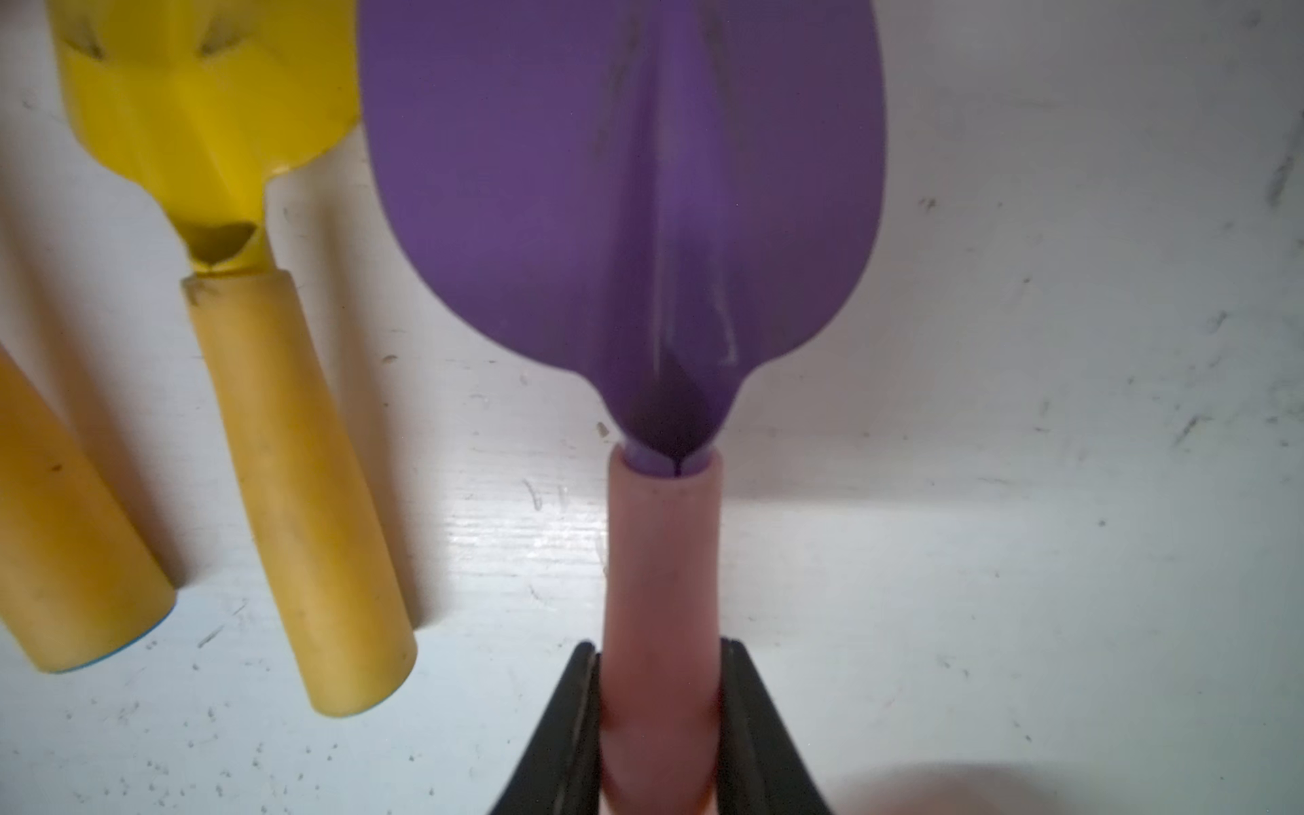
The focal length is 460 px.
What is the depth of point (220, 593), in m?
0.131
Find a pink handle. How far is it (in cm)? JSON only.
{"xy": [659, 762], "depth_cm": 7.4}
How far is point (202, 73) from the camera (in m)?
0.076
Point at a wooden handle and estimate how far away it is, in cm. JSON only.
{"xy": [310, 507], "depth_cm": 9.8}
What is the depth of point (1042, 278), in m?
0.112
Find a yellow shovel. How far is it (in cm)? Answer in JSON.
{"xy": [210, 92], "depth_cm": 7.7}
